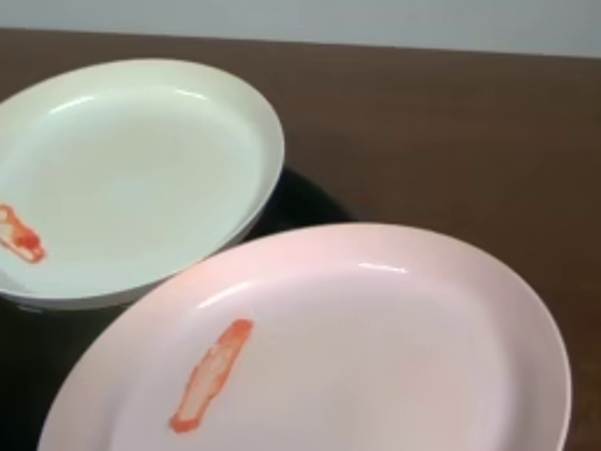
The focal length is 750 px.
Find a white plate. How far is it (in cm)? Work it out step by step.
Pixel: (317, 398)
Edge pixels: (63, 386), (569, 386)
Apparent size = 569 - 63 = 506 px
Actual size ≈ 18.8 cm
Depth = focal length * actual size / apparent size = 750 * 18.8 / 506 = 27.9 cm
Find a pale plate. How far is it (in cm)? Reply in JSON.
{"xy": [128, 153], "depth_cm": 43.8}
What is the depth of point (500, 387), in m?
0.270
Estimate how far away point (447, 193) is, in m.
0.437
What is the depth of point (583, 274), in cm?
37.5
